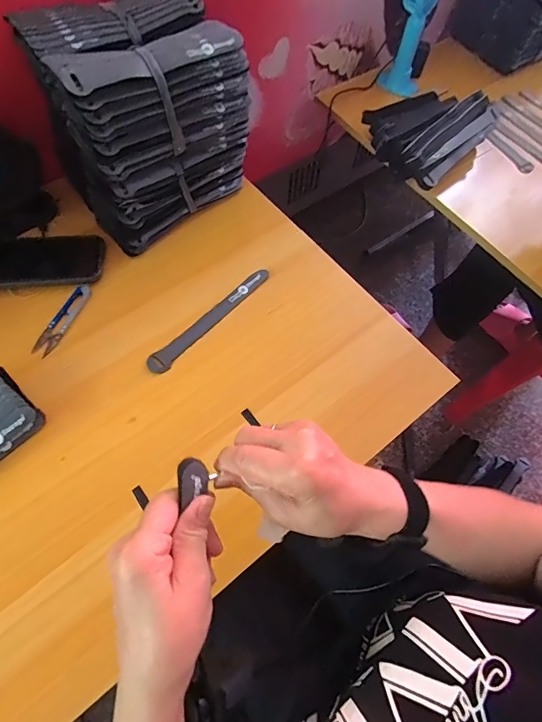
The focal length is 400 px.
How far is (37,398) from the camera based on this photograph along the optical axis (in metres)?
0.451

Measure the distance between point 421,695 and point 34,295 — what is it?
1.821 feet

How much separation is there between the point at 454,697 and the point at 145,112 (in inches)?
21.97

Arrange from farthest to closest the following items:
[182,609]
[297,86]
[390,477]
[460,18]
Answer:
[460,18]
[297,86]
[390,477]
[182,609]

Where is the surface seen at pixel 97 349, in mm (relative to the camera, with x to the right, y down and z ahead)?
(-207, -14, 481)

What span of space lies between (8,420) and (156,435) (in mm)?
147

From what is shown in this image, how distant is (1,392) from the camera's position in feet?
1.370

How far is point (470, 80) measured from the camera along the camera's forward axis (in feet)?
3.006

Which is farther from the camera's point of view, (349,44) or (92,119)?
(349,44)

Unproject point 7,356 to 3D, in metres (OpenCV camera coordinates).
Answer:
(-0.309, -0.005, 0.472)

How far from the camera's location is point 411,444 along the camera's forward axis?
3.266 ft

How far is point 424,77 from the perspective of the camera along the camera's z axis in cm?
100.5

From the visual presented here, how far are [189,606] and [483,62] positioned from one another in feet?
3.709

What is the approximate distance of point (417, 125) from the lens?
2.180ft

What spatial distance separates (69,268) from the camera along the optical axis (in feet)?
2.110

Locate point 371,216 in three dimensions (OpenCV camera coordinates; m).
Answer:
(0.340, -0.491, 1.360)

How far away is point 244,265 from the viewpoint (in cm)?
54.8

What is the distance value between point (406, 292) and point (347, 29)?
0.680m

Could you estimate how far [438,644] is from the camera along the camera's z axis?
26.5 cm

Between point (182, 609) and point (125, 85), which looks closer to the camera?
point (182, 609)

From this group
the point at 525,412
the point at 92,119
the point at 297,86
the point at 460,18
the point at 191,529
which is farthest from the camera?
the point at 525,412

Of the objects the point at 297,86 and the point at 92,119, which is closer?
the point at 92,119

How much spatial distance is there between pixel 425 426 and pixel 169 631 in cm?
92.8
